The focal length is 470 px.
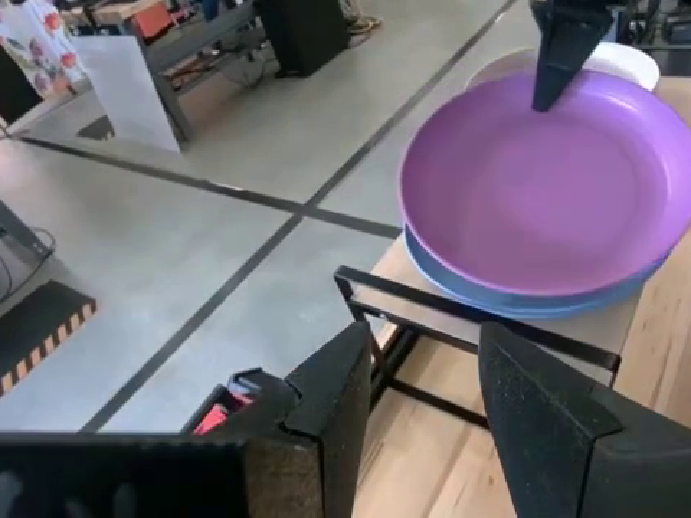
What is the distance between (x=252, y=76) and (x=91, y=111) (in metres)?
1.574

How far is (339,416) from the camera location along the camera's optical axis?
0.067 m

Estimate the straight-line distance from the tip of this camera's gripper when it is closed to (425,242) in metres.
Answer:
0.205

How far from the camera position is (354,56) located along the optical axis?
3.700 meters

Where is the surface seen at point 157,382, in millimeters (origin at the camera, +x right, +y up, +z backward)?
(-695, -460, -1800)

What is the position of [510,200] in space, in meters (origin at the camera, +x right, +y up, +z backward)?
(0.122, 0.043, -0.335)

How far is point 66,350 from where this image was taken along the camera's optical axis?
210.0cm

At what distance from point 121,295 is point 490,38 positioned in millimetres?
2938

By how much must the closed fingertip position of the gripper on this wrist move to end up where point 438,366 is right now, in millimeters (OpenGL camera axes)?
(77, -92, -370)

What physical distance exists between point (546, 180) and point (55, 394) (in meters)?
2.124

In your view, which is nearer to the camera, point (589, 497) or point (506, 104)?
point (589, 497)

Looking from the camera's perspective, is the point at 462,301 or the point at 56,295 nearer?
the point at 462,301

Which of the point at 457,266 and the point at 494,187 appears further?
the point at 494,187

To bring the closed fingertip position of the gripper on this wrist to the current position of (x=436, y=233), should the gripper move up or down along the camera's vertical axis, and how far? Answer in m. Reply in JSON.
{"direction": "up", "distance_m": 0.038}

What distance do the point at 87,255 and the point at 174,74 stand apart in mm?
1894

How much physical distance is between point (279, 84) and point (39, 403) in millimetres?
2714

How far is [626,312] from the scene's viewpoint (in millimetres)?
293

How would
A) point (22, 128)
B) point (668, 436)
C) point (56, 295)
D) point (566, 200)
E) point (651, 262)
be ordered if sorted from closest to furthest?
1. point (668, 436)
2. point (651, 262)
3. point (566, 200)
4. point (56, 295)
5. point (22, 128)

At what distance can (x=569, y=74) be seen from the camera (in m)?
0.331

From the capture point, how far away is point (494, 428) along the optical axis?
9.2 centimetres

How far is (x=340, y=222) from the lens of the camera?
86.13 inches

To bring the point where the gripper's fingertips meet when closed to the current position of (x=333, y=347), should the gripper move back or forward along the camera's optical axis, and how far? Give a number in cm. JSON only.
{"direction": "back", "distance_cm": 1.8}

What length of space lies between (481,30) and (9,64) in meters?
4.125

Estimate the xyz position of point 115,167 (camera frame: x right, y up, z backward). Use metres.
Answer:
(-1.576, 0.632, -3.371)

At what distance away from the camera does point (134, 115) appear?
11.121 ft

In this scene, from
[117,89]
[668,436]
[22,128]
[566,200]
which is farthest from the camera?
[22,128]

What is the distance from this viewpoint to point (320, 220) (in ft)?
7.362
